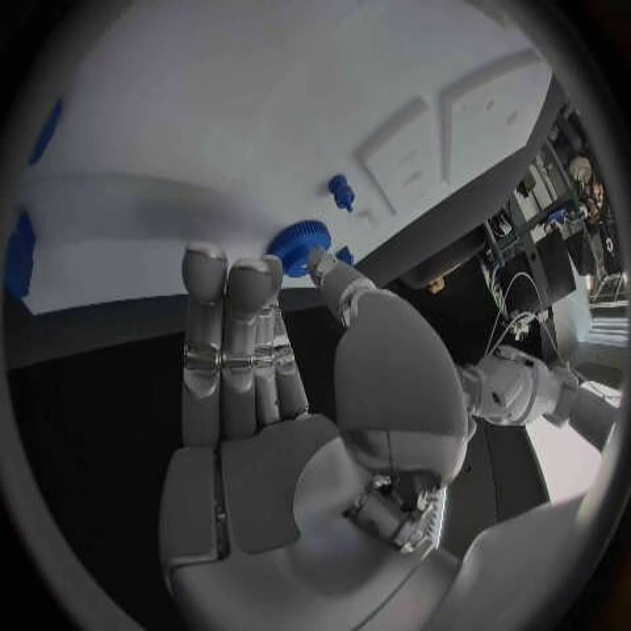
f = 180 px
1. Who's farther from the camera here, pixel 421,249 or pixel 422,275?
Pixel 422,275
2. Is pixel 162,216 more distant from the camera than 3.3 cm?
Yes
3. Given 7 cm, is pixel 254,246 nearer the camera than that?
No
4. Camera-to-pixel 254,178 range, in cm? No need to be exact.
8 cm
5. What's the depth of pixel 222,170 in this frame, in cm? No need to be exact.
6 cm
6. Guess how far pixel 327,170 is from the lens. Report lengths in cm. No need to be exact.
10 cm
